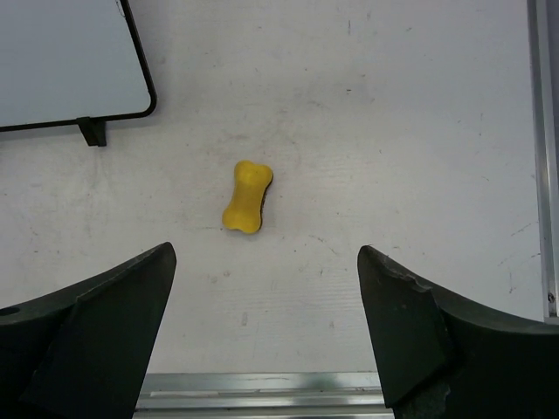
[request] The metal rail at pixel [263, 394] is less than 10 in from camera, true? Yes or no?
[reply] no
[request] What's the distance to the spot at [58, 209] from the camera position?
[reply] about 14.9 in
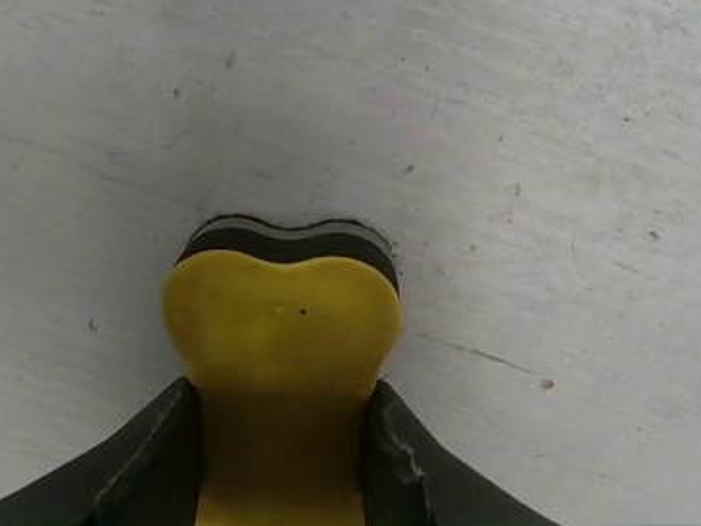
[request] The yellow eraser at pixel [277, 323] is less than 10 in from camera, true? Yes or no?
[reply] yes
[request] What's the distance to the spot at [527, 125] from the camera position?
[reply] about 5.1 in
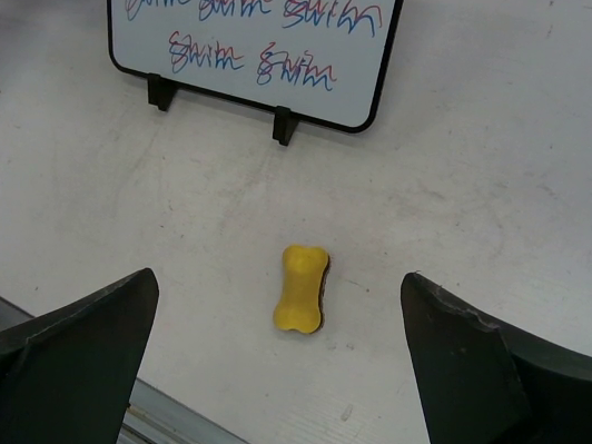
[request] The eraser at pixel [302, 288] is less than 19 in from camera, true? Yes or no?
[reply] yes
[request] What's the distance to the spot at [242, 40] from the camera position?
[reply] about 15.8 in
